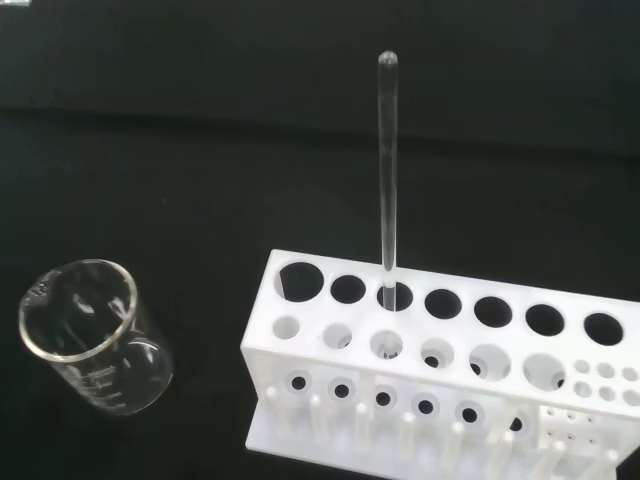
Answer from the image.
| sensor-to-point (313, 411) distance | 35.2 centimetres. |
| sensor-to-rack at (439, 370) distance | 33.4 centimetres. |
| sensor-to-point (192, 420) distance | 41.7 centimetres. |
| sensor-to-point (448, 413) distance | 40.2 centimetres. |
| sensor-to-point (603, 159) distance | 54.0 centimetres. |
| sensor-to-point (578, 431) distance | 38.0 centimetres. |
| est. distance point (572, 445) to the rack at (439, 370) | 11.2 centimetres. |
